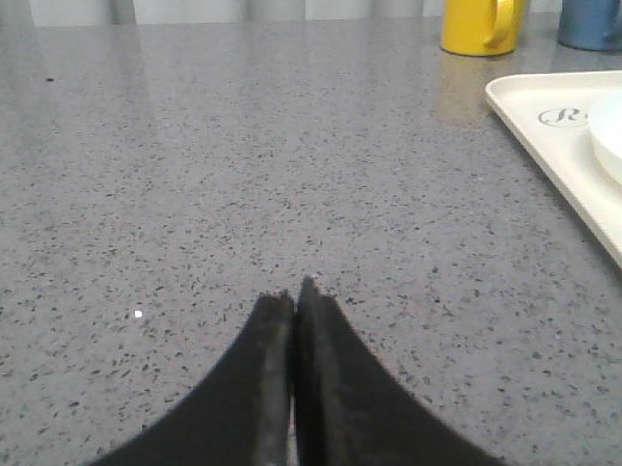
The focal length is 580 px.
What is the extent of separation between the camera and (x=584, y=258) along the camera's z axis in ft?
0.82

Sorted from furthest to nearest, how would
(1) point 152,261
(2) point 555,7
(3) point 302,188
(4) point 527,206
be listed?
(2) point 555,7
(3) point 302,188
(4) point 527,206
(1) point 152,261

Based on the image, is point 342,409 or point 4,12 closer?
point 342,409

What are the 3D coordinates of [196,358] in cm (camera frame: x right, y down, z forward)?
(-4.0, 4.3, 20.5)

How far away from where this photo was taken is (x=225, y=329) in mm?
217

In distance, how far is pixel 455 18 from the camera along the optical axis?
0.52m

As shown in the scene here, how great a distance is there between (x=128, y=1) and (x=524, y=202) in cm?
56.3

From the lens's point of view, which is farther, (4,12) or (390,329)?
(4,12)

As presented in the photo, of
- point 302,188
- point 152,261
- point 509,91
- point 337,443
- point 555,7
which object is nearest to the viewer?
point 337,443

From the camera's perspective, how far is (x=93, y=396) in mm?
191

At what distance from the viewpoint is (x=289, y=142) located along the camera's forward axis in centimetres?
36.8

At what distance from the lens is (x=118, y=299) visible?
0.23 metres

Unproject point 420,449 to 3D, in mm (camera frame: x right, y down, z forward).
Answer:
(12, 25, 69)

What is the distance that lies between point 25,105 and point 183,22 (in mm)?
294

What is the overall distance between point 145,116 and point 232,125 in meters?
0.07

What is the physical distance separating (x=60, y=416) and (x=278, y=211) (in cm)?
14.0

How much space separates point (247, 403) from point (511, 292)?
177 millimetres

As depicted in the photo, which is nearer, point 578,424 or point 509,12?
point 578,424

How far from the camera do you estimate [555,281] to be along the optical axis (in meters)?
0.24

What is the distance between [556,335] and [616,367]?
0.82 inches

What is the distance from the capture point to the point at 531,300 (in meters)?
0.23

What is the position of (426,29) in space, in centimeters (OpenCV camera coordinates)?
(12.6, -22.2, 63.2)

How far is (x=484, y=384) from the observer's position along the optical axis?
7.56 inches
